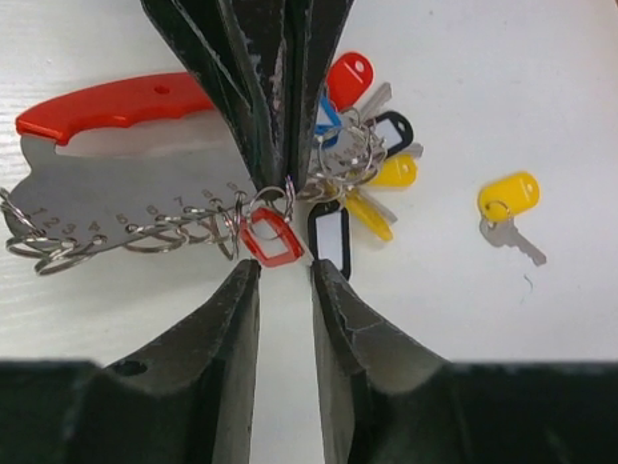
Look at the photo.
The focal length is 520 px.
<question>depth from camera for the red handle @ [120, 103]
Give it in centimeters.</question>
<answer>~20.6 centimeters.</answer>
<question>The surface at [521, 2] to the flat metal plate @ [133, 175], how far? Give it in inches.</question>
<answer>~11.0 inches.</answer>
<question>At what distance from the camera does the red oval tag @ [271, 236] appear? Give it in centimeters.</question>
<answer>~18.1 centimeters.</answer>
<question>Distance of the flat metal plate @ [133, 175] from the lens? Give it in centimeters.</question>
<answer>~17.5 centimeters.</answer>
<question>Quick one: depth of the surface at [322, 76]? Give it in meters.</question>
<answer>~0.141 meters.</answer>
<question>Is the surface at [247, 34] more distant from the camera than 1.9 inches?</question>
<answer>Yes.</answer>
